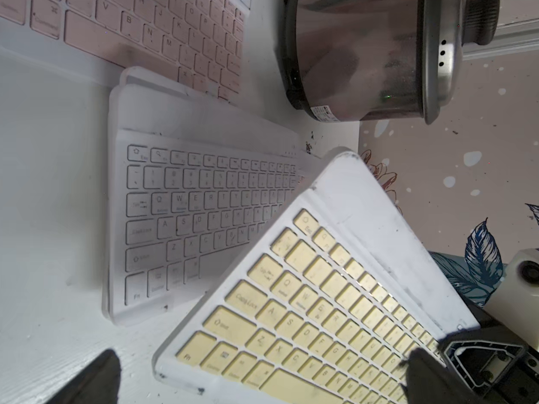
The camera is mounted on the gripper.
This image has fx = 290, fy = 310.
fingertip distance (the white keypad near (204, 221)): 166 mm.
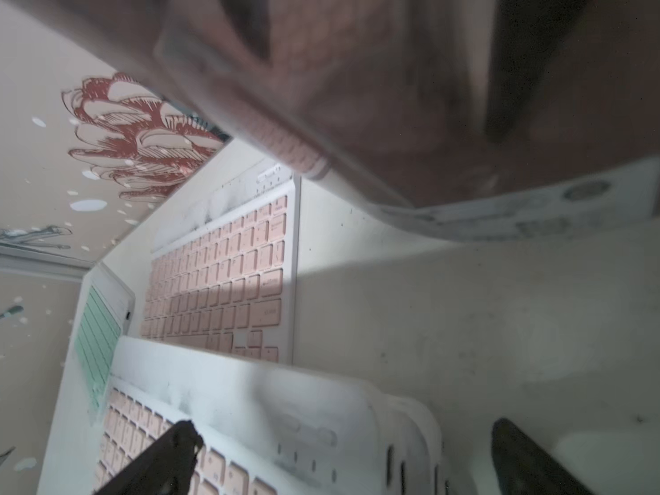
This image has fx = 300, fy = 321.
fingertip distance (the single pink keypad near (232, 286)): 149 mm.
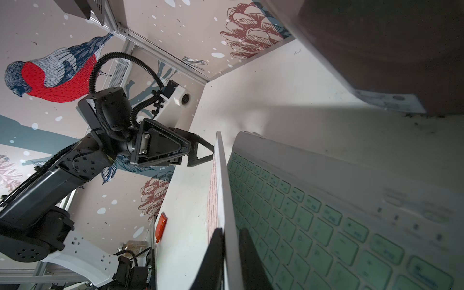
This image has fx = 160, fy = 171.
fingertip distance (the green keypad near (301, 226)): 73 mm.
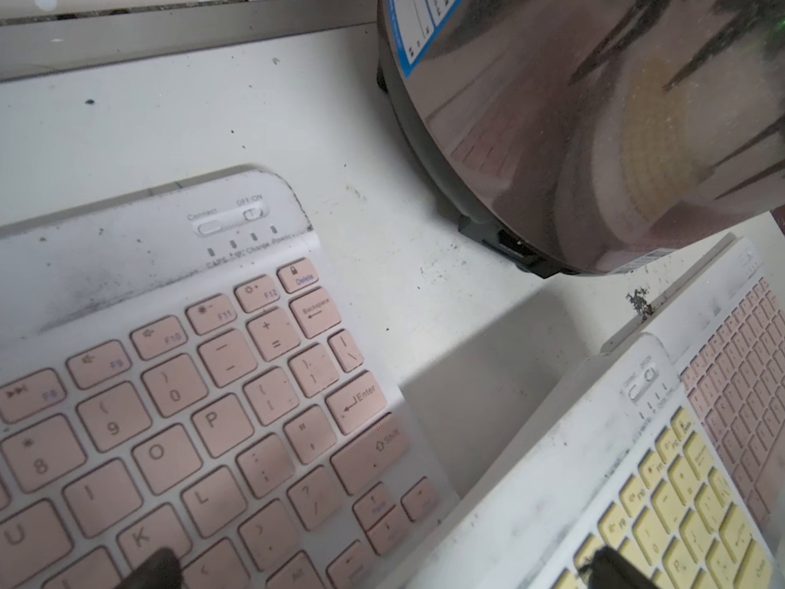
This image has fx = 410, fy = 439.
fingertip distance (the steel rice cooker near (657, 100)): 141 mm.
